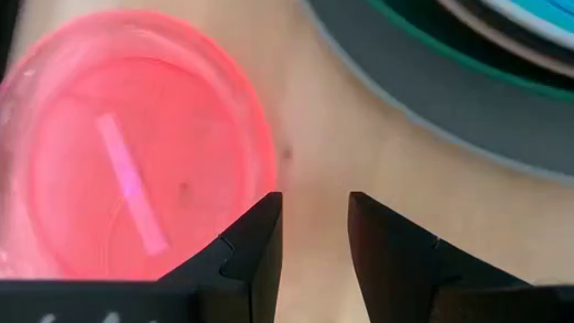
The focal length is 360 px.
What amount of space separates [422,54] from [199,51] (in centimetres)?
10.2

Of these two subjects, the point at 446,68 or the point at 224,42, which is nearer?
the point at 446,68

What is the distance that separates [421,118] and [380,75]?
21 millimetres

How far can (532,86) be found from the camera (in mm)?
108

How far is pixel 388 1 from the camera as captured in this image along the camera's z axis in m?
0.114

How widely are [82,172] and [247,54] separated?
0.107 metres

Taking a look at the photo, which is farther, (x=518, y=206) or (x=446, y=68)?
(x=518, y=206)

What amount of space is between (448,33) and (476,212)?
0.071 metres

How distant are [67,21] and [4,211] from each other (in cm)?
11.1

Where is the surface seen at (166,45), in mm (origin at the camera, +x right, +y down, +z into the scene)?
(-59, -57, 173)

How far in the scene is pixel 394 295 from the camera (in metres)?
0.077

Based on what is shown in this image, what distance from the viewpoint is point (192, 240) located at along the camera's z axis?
0.558 feet

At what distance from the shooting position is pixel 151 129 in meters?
0.175

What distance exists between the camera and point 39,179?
7.55 inches

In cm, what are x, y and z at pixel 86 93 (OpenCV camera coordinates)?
(-10.5, -3.6, 18.5)

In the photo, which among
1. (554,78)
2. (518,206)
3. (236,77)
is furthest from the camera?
(236,77)

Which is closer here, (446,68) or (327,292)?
(446,68)

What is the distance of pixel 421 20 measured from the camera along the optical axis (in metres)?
0.113

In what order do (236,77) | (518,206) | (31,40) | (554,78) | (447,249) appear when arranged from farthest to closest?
(31,40)
(236,77)
(518,206)
(554,78)
(447,249)

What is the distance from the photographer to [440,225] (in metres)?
0.144

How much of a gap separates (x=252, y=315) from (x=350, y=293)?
10.1cm

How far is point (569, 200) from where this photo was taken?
0.438 ft

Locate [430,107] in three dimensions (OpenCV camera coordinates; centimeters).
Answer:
(5.0, -1.9, 12.5)
